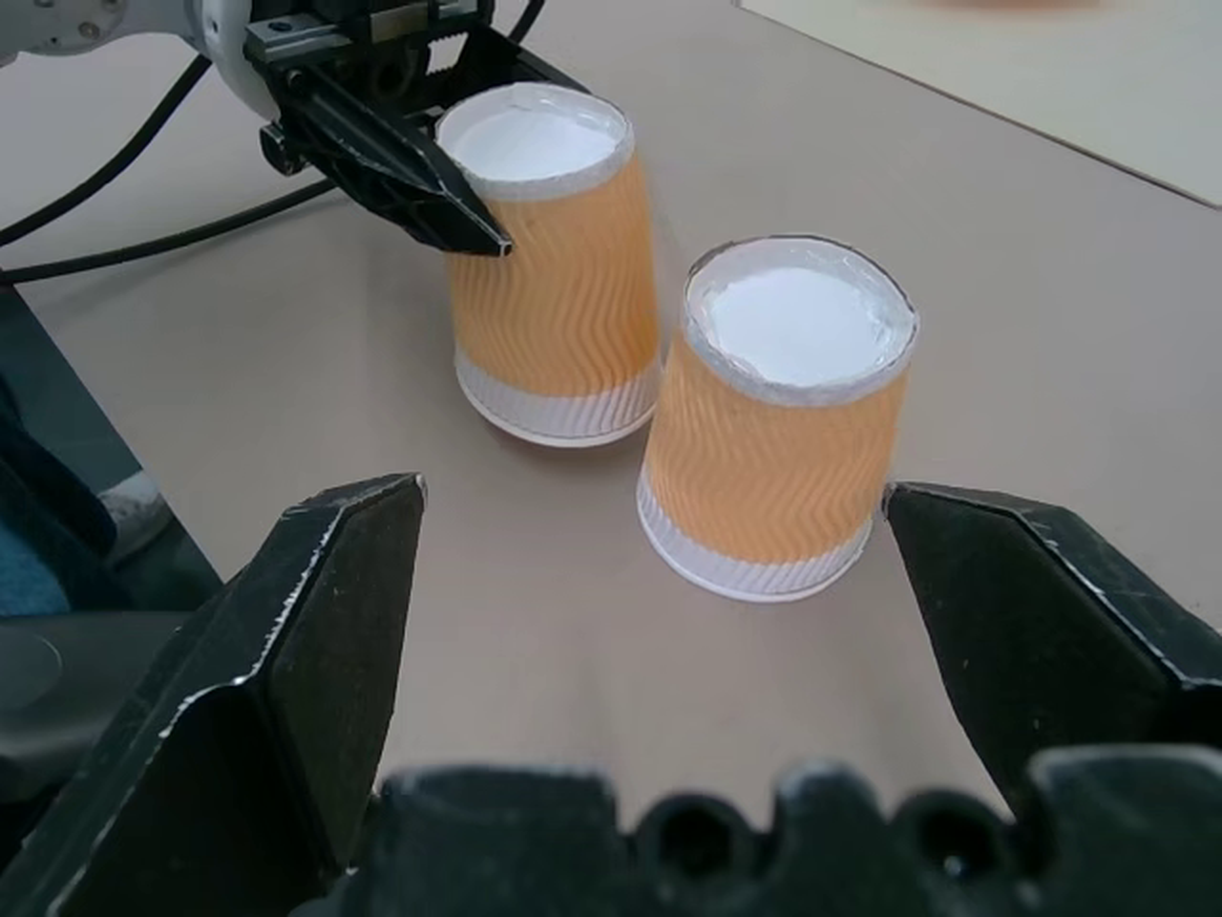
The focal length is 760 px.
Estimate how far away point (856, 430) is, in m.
0.181
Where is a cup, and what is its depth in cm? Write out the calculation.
Pixel: (760, 482)
Endpoints: (734, 596), (819, 239)
Span in the image = sqrt((819 - 734)**2 + (596 - 239)**2) = 367 px
Actual span ~ 10.3 cm
Depth = focal length * actual span / span in the image = 760 * 10.3 / 367 = 21.3 cm
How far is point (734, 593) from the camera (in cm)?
22.2
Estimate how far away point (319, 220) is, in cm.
33.5
